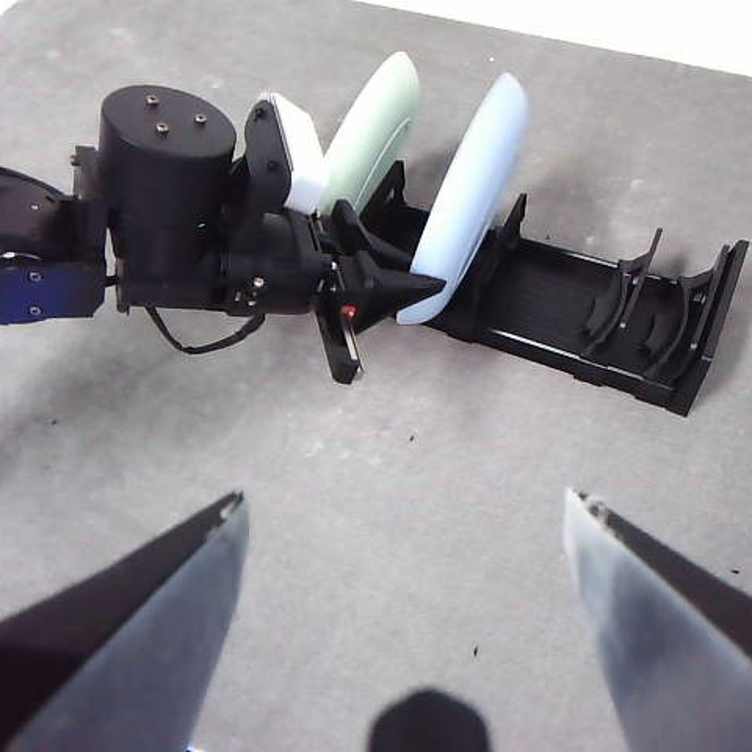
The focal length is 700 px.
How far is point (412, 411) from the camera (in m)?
0.570
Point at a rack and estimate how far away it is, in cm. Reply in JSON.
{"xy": [596, 321], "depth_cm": 58.3}
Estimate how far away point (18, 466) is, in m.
0.571
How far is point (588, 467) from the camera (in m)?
0.533
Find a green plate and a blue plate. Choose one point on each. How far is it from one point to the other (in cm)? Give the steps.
Green plate: pixel (373, 132), depth ≈ 50.3 cm
Blue plate: pixel (462, 188), depth ≈ 44.6 cm
Gap across the image ≈ 8.1 cm
Depth gap = 50.3 − 44.6 = 5.7 cm
Distance = √(gap across the image² + depth gap²) = √(8.1² + 5.7²) = 9.9 cm
